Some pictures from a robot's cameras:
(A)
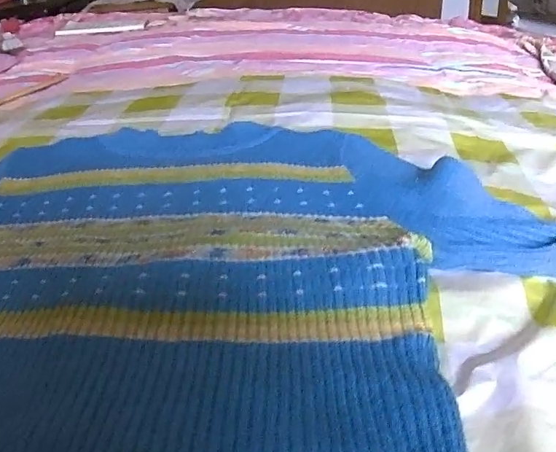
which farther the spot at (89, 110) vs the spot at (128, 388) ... The spot at (89, 110).
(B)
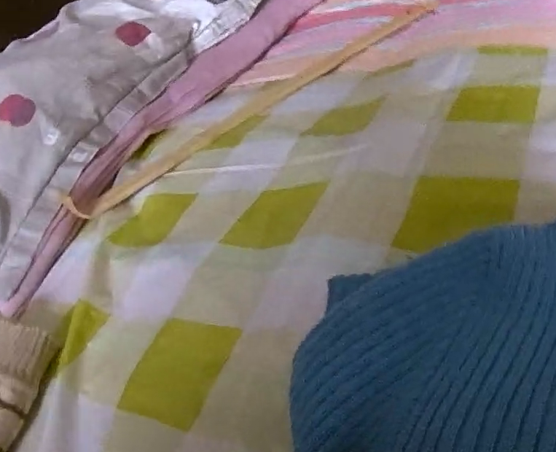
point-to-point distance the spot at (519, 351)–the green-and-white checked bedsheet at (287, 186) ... 21.7 cm.
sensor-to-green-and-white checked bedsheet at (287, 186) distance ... 33.8 cm.
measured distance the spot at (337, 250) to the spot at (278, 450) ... 10.7 cm.
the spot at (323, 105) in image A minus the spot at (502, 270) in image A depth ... 23.7 cm.
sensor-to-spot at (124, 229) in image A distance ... 35.3 cm.
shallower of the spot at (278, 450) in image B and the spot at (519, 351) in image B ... The spot at (519, 351) in image B.
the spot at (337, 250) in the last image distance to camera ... 26.9 cm.
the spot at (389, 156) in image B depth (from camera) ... 31.6 cm.
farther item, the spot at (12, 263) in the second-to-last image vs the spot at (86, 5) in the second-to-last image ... The spot at (86, 5) in the second-to-last image.
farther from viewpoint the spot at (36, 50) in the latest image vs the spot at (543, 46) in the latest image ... The spot at (36, 50) in the latest image.
